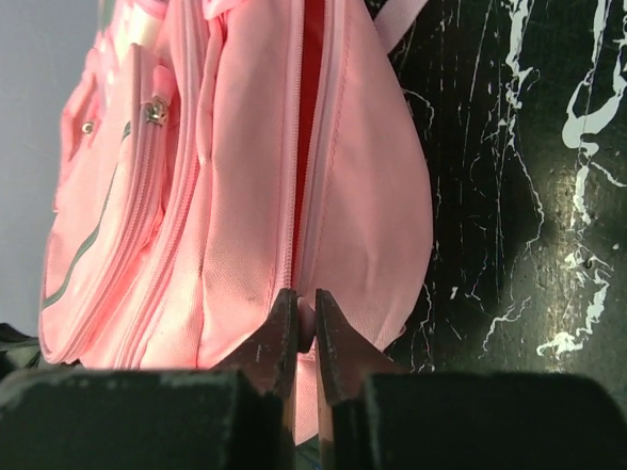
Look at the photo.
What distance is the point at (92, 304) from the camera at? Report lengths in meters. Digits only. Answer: 0.219
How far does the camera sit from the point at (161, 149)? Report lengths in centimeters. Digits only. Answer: 19.2
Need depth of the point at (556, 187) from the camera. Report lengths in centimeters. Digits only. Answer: 19.5
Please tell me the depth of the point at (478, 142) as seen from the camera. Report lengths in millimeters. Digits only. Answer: 224
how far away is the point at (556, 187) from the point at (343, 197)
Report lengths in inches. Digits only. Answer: 4.2
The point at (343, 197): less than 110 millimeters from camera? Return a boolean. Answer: false
